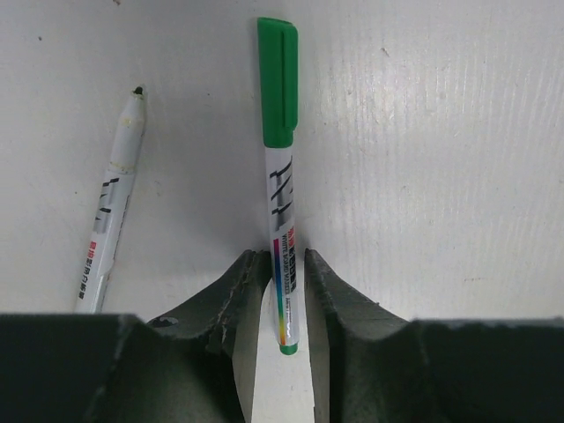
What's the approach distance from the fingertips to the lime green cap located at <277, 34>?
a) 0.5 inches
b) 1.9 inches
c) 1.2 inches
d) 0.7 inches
c
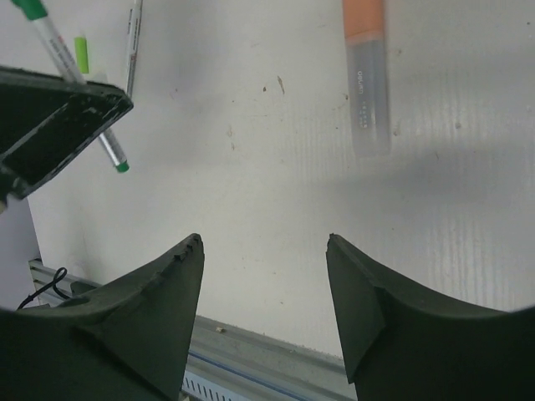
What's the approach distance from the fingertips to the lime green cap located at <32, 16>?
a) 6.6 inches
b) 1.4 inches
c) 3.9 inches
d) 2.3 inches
c
